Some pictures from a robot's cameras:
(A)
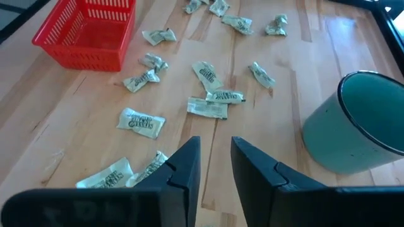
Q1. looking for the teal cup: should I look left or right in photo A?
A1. right

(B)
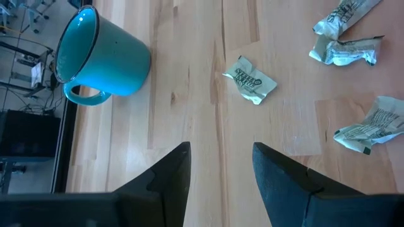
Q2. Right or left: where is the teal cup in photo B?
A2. left

